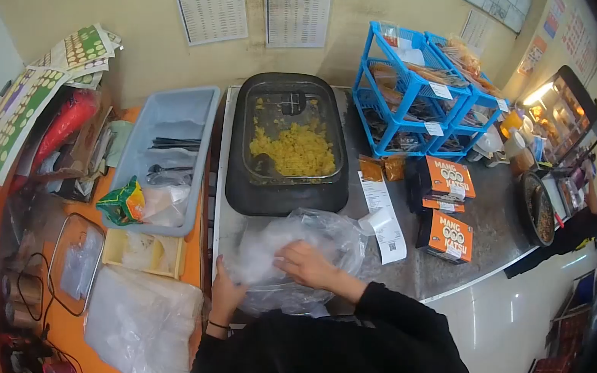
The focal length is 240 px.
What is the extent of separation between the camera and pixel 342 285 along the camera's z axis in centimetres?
38.6

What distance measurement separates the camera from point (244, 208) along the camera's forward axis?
596 millimetres

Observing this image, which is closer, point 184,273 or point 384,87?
point 184,273

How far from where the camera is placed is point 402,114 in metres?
0.518

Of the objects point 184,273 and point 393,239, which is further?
point 393,239

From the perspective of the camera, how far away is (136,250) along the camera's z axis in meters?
0.474

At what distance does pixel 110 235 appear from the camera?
452mm

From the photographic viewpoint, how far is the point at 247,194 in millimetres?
609

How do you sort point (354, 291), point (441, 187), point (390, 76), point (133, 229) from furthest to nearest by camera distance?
point (390, 76) > point (441, 187) > point (133, 229) > point (354, 291)

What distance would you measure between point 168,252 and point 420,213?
2.249 feet

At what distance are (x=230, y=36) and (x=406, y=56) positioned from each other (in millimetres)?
559

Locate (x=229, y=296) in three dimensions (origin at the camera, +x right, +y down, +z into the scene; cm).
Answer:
(-12.8, 21.6, 40.6)

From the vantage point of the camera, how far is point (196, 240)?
0.556 metres

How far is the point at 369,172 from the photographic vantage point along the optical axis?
0.677 meters

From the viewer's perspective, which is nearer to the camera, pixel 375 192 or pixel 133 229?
pixel 133 229

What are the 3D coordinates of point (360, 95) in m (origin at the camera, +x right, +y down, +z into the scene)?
(0.238, -0.331, 0.806)

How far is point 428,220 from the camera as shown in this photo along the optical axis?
0.583m

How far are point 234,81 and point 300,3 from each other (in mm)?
405

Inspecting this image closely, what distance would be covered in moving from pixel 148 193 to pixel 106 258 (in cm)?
22.3

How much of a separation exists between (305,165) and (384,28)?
0.484 metres

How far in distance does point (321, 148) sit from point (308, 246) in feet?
1.098

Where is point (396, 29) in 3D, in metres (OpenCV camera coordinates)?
(0.316, -0.468, 0.556)

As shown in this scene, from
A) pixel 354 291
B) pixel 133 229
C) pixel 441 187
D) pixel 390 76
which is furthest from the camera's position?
pixel 390 76
